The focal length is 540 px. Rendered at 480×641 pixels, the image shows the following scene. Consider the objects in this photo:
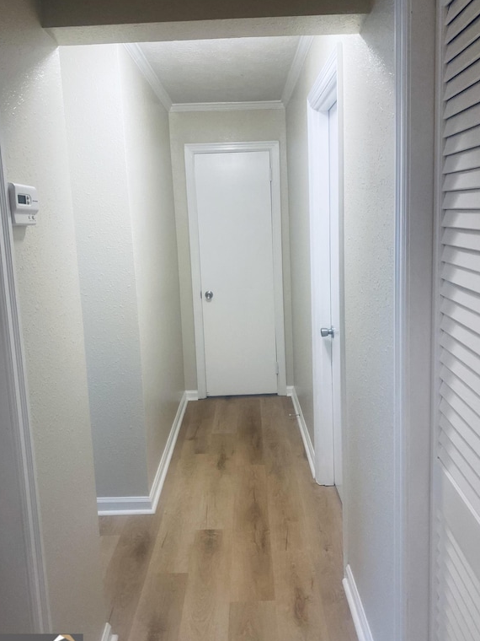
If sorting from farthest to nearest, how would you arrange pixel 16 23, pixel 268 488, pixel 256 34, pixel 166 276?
pixel 166 276, pixel 268 488, pixel 256 34, pixel 16 23

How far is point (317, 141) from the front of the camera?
8.53ft

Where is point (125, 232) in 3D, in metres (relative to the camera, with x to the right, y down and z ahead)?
(-0.53, -0.41, 2.50)

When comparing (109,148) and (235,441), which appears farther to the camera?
(235,441)

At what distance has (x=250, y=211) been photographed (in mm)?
4105

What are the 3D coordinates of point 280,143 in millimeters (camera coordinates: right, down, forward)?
(308, -1331, 4011)

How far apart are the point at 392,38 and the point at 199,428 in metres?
3.02

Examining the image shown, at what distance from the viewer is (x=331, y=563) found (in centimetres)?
227

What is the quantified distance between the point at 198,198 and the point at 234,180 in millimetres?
308

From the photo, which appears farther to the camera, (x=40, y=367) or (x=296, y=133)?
(x=296, y=133)

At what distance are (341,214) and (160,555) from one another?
65.4 inches

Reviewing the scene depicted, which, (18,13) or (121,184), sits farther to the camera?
(121,184)

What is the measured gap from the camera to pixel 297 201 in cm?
338

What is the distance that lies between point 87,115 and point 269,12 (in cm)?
130

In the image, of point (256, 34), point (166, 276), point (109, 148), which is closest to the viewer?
point (256, 34)

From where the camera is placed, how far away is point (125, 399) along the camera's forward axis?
8.74ft

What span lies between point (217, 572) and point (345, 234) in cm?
148

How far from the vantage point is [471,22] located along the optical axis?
92 centimetres

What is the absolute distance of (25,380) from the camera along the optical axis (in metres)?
1.23

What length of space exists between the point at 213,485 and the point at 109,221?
153cm

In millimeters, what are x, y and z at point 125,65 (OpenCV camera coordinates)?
(-538, -1192, 2488)

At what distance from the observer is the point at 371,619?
1.72 metres

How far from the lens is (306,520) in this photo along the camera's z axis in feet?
8.50
